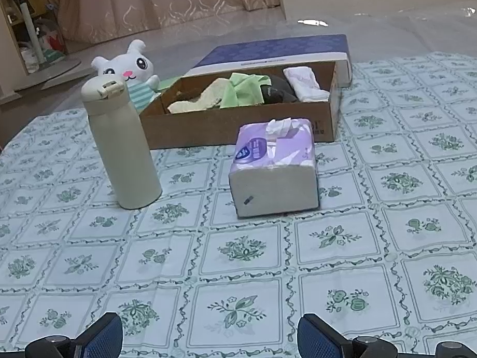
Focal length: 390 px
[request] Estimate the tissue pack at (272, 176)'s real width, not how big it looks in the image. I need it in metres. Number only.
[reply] 0.095
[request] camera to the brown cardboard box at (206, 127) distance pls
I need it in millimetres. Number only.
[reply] 610
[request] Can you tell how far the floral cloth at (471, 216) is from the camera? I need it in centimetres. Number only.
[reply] 35.7
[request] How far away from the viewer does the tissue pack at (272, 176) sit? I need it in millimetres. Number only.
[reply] 420
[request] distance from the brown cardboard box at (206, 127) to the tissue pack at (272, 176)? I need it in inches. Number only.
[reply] 9.0
